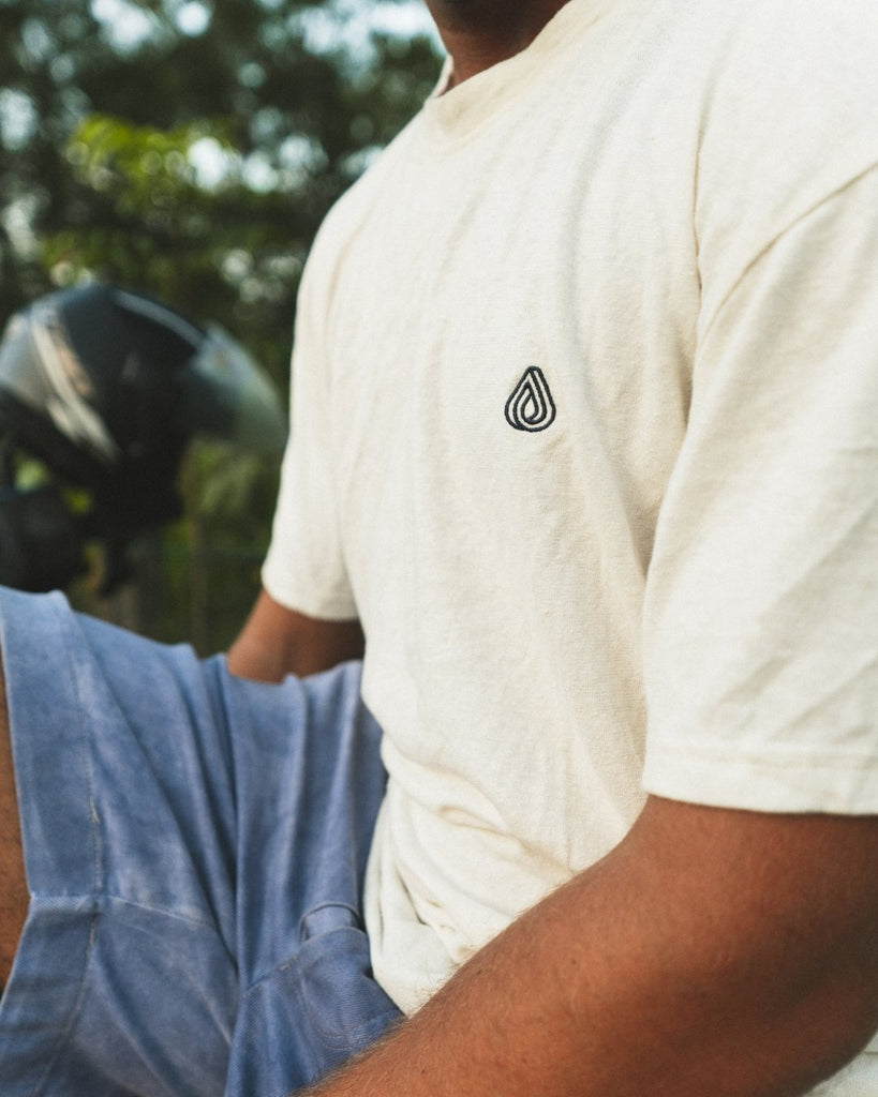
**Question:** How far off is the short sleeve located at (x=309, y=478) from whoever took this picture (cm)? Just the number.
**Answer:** 102.3

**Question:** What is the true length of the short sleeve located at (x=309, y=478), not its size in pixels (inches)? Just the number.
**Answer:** 8.7

